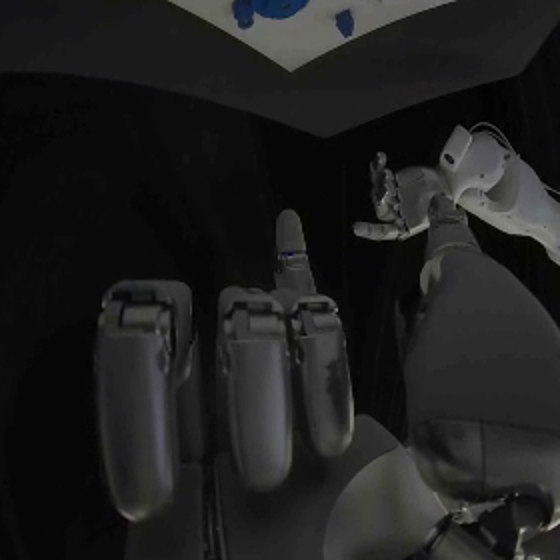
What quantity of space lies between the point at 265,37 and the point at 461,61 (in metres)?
0.406

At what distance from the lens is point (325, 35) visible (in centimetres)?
29.0

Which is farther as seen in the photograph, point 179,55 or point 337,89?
point 337,89

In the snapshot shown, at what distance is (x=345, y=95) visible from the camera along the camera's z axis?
0.497m

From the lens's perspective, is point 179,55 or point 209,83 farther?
point 209,83

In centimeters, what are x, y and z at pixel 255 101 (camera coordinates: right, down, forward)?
(-5.5, -25.1, 44.0)

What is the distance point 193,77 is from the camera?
0.318 metres

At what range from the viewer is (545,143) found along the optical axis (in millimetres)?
835

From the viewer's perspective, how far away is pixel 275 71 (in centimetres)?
36.1

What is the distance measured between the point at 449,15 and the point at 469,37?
9.8 cm

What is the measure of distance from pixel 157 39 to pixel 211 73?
104 millimetres

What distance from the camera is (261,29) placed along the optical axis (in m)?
0.259

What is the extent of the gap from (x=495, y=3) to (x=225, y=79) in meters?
0.399

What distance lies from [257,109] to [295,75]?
0.110m

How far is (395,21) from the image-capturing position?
0.269 m

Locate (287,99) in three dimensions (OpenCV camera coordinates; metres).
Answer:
(0.002, -0.272, 0.464)

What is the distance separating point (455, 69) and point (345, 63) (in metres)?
0.277

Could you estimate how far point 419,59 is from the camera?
1.227 feet

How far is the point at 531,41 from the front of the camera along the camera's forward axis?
271mm

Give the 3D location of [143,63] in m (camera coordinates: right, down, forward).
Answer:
(-0.170, -0.191, 0.257)
